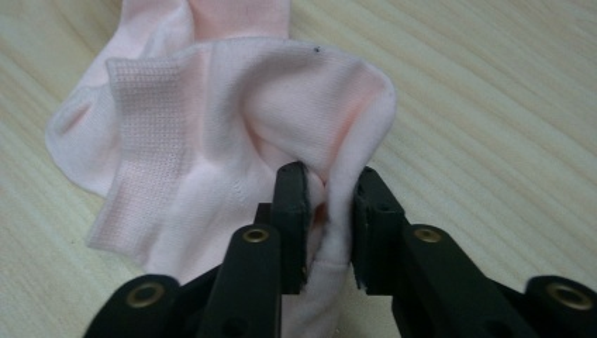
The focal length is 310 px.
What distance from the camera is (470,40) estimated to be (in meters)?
0.15

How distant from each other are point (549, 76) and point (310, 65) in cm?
12.6

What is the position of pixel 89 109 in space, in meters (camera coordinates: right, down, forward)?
(-0.065, -0.019, 0.095)

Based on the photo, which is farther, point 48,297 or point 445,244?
point 48,297

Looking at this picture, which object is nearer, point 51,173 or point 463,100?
point 51,173

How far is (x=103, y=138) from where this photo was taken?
3.64 inches

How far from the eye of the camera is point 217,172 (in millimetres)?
93

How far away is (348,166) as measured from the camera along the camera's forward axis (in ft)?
0.29

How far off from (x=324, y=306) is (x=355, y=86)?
6.4 cm

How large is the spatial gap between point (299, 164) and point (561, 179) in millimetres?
113

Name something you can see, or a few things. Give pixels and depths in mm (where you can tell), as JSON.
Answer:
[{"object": "ribbed cuff band", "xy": [137, 141]}, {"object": "sock", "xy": [211, 134], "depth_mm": 93}]

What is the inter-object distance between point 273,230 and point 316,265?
0.074 ft

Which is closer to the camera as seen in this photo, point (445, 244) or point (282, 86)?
point (445, 244)

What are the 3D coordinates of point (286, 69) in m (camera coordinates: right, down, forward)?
(-0.003, -0.029, 0.090)

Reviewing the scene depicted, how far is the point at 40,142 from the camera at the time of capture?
0.12m

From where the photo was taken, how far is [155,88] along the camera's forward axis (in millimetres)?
87

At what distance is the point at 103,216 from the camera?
0.09m

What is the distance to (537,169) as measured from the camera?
128 millimetres
